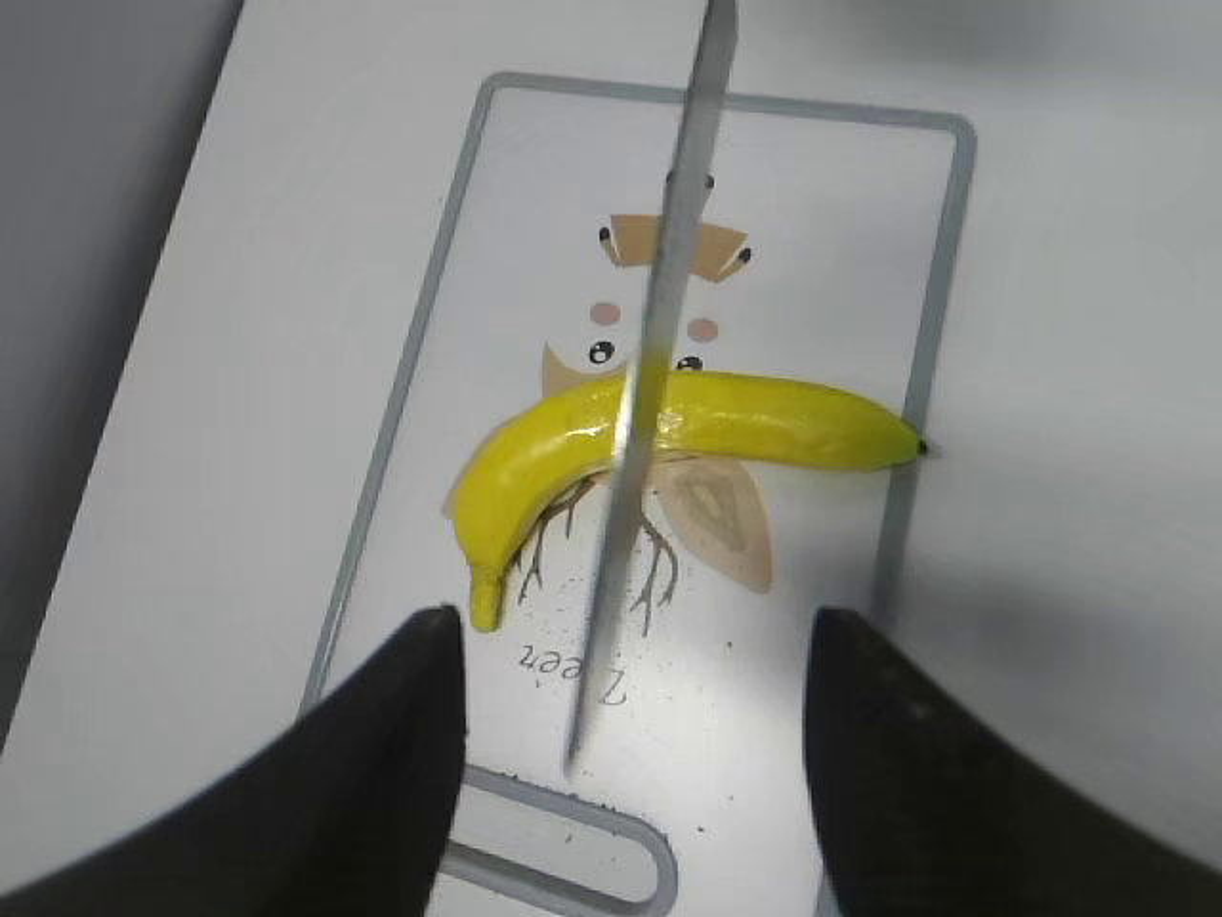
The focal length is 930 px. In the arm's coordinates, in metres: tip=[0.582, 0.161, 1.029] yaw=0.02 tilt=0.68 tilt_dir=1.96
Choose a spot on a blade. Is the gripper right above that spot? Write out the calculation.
Blade: at (718, 33)
Going straight down, the gripper lands at: (808, 690)
Offset right in the picture ≈ -0.023 m
Offset up in the picture ≈ 0.277 m
Picture right, in the arm's axes = (cos(yaw), sin(yaw)) = (cos(0.02), sin(0.02)) = (1.000, 0.020)
Picture up, in the arm's axes = (-sin(yaw), cos(yaw)) = (-0.020, 1.000)
Move = offset right × picture right + offset up × picture up = -0.023 × (1.000, 0.020) + 0.277 × (-0.020, 1.000) = (-0.029, 0.277) m
Goal = tip + move = (0.582, 0.161) + (-0.029, 0.277) = (0.553, 0.438) m
Distance to move = √((-0.029)² + 0.277²) = 0.279 m
Lined up (within 0.02 m)? 0.279 ≥ 0.02, so no
